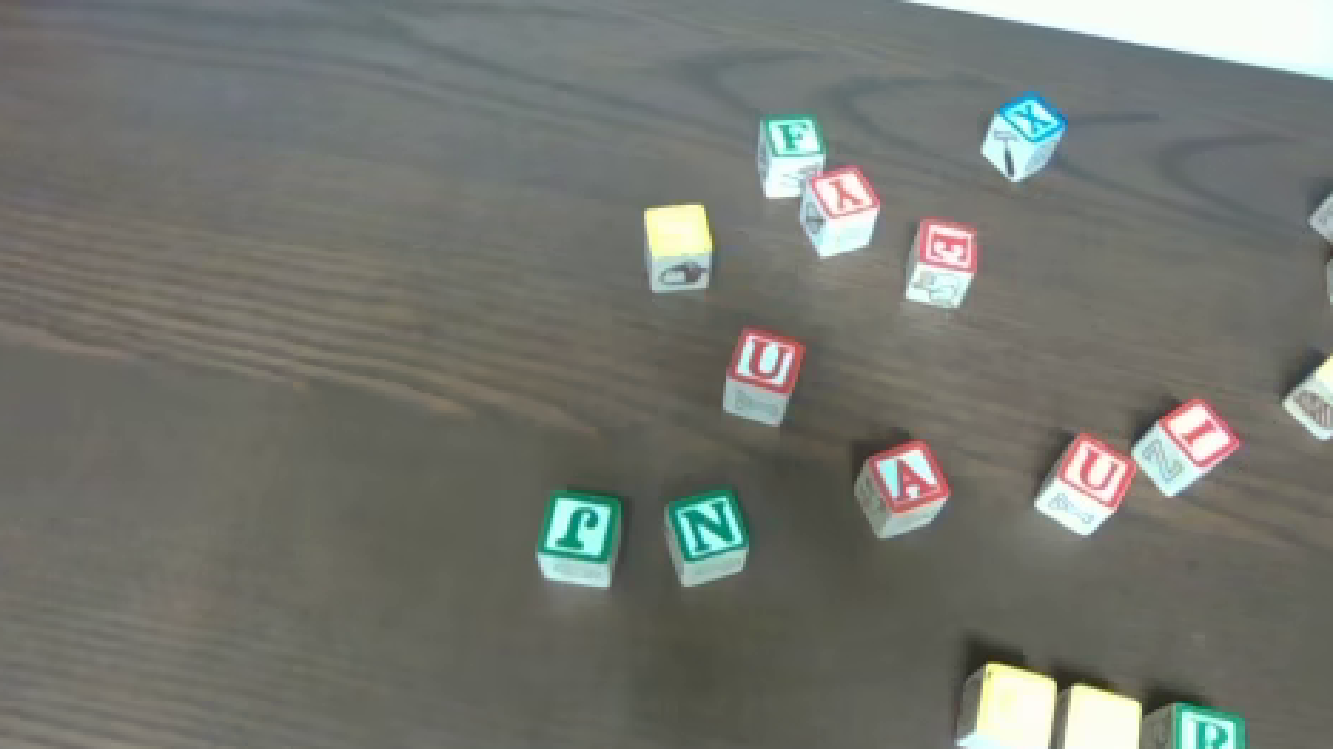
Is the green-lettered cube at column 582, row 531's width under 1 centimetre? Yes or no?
no

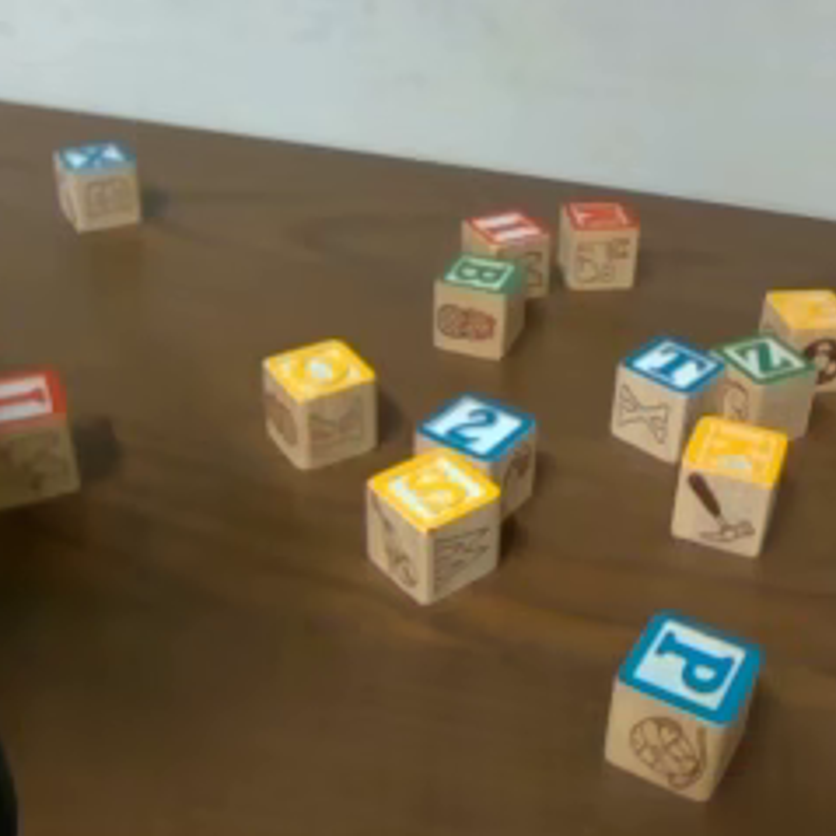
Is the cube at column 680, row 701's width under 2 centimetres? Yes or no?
no

